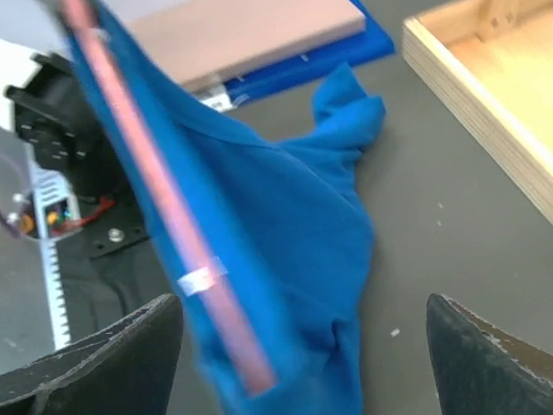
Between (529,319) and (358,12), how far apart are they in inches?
17.36

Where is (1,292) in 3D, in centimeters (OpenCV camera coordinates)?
(-28.2, 8.9, 51.2)

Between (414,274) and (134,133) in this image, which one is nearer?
(134,133)

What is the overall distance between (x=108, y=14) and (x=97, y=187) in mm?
354

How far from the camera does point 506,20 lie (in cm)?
58.5

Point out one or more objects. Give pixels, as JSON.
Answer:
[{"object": "wire", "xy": [156, 199]}, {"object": "blue fabric", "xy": [291, 224]}]

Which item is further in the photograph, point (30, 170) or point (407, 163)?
point (30, 170)

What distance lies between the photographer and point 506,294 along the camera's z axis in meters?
0.406

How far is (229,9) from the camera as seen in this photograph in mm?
724

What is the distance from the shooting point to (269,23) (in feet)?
2.189

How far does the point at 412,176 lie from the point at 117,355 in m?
0.445

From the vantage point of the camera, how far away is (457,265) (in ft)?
1.417

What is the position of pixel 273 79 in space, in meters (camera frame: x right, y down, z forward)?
(-0.002, -0.161, 0.619)

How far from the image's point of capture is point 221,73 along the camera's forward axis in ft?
2.048

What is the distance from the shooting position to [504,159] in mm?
475

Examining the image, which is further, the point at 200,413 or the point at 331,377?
the point at 200,413

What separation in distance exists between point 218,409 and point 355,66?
443 millimetres

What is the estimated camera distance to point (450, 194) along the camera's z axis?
480 mm
